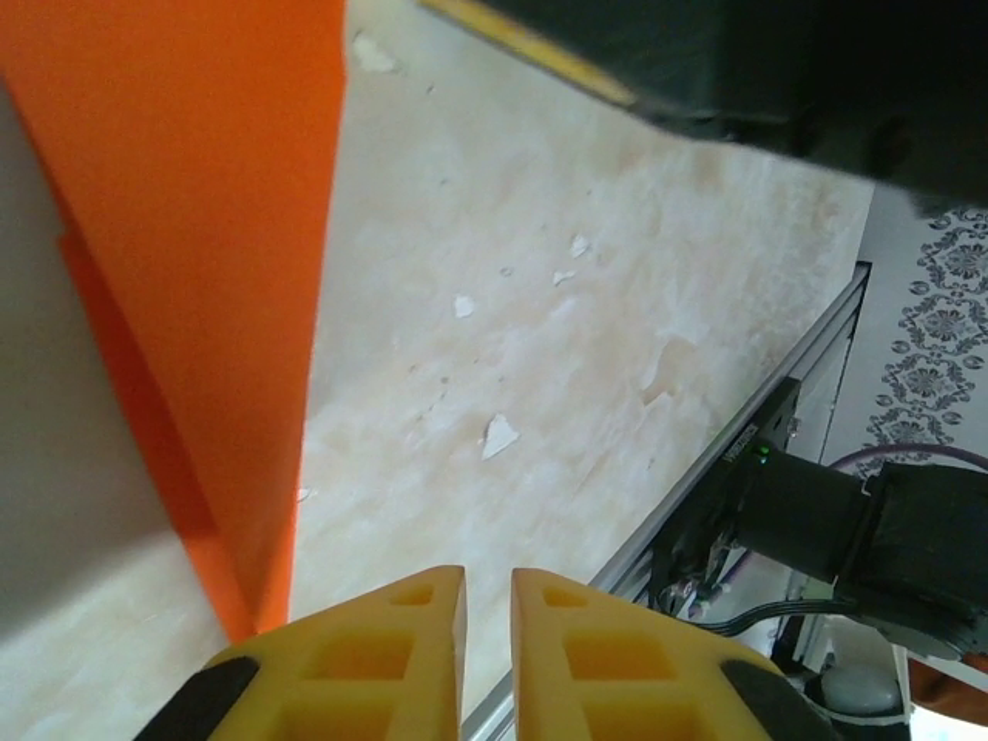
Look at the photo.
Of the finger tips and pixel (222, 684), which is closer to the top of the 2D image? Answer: the finger tips
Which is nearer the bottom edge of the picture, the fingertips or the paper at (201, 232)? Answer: the fingertips
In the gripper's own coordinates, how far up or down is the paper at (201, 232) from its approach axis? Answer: 5.2 cm up
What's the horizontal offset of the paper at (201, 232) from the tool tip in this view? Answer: 4.2 cm left
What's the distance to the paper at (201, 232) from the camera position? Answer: about 8.8 cm
